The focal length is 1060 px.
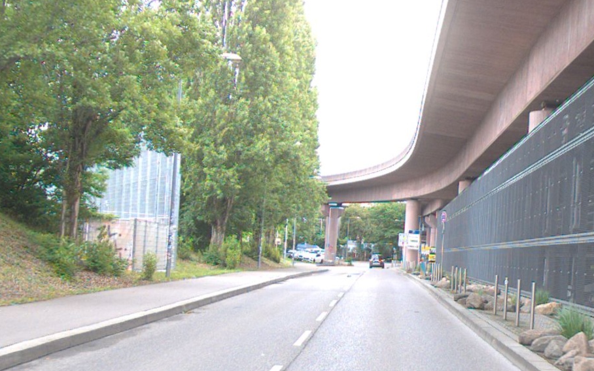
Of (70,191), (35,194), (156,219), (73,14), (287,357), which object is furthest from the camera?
(156,219)

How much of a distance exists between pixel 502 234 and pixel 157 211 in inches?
632

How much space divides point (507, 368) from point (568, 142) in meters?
17.6

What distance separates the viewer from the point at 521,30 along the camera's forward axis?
42.0 meters

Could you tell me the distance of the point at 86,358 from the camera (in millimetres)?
14774

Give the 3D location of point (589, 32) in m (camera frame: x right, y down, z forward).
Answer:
(9.00, -4.53, 32.19)

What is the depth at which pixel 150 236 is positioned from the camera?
46.2 meters

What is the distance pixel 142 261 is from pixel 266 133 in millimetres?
19139

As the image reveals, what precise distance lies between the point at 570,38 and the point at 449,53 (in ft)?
46.7

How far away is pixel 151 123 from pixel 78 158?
3.49 metres

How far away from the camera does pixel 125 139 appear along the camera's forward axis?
38906 millimetres

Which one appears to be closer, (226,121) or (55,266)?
(55,266)

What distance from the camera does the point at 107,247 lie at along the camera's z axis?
3812 centimetres

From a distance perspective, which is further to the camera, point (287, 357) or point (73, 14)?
point (73, 14)

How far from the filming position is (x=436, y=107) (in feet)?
225

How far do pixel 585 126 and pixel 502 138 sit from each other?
101ft

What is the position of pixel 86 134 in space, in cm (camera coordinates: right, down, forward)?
(-680, -158, 3542)

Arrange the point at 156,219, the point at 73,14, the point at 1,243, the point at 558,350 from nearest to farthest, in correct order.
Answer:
the point at 558,350, the point at 73,14, the point at 1,243, the point at 156,219

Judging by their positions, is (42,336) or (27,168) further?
(27,168)

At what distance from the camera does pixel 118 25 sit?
25.3 meters

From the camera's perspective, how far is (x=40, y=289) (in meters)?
28.8

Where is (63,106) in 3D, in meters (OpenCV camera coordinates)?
(-7.34, -2.36, 34.55)

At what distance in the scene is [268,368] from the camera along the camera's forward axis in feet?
45.1
